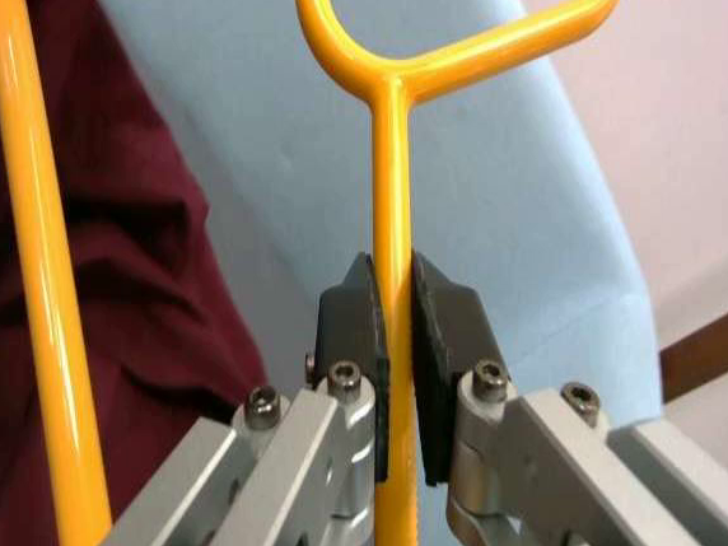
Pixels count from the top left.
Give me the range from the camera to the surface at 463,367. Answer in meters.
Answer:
0.089 m.
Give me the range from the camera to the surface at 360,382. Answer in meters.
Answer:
0.086 m.
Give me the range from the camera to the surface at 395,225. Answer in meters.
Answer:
0.123 m.
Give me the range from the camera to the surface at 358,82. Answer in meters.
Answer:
0.134 m.
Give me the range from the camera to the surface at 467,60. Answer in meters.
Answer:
0.132 m.
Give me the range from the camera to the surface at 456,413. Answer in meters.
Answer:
0.088 m.
